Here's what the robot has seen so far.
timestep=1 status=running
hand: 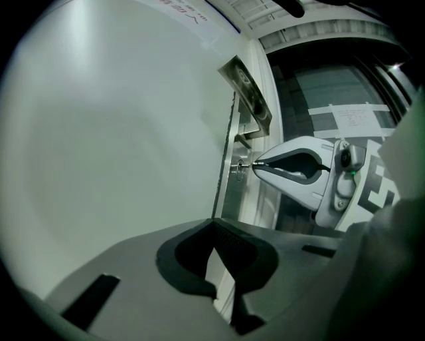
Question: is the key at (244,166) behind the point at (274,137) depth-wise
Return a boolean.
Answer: False

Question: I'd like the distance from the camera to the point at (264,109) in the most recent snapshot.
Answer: 4.6 inches

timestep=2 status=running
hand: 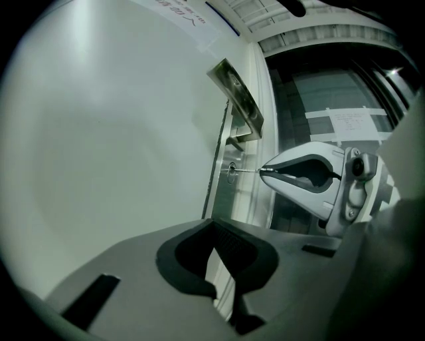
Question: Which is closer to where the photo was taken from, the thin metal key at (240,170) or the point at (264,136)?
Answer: The thin metal key at (240,170)

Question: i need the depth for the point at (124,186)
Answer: 2.9 inches

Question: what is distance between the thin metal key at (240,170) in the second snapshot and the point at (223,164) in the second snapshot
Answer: 1.9 inches

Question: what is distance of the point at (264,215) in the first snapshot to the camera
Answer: 8.0 inches

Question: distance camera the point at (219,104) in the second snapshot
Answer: 6.7 inches

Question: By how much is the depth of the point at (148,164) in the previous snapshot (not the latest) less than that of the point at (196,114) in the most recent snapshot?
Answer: 2.0 inches

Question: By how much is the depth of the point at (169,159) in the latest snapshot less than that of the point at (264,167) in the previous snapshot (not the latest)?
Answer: 1.1 inches

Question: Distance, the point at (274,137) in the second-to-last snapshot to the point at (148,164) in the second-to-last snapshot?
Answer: 11.6 inches

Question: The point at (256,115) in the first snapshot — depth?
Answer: 4.9 inches

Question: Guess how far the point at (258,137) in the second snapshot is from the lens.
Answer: 6.3 inches

